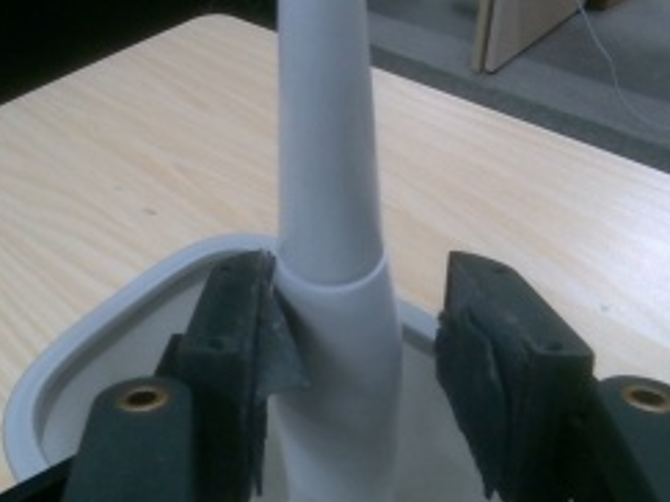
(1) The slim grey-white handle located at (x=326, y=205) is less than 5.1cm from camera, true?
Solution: no
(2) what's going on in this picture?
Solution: a gripper's two dark fingers are on either side of an upright grey post, with a grey rimmed tray-like piece around it on a light wood-grain table.
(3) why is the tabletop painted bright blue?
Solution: it isn't, it's a light wood-grain colour
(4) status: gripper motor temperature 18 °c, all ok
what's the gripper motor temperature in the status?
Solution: 18 °c
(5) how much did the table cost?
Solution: can't tell from the photo
